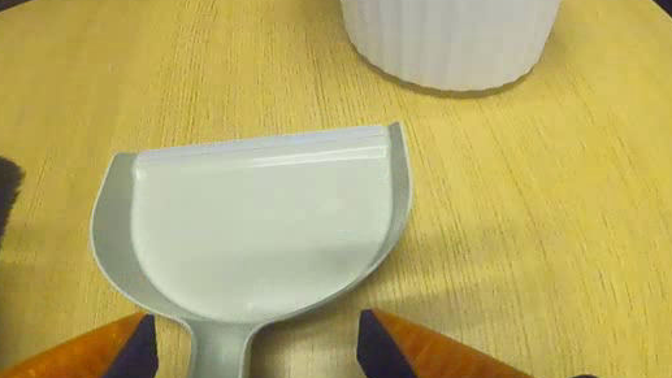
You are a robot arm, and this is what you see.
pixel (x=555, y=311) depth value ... 186 millimeters
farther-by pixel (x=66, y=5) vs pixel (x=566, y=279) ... 206 millimeters
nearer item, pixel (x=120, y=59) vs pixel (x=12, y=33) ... pixel (x=120, y=59)
